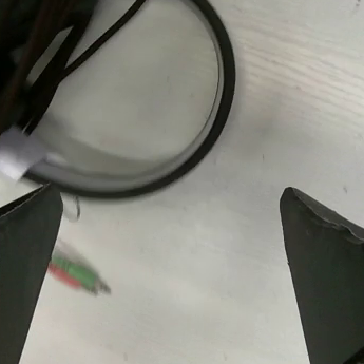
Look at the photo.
Is the dark headband at column 228, row 93 rightward of where the gripper currently is? Write 1 for yes and 0 for no.
1
By how much should the gripper move forward to bring its tips level with the dark headband at column 228, row 93?
0.105 meters.
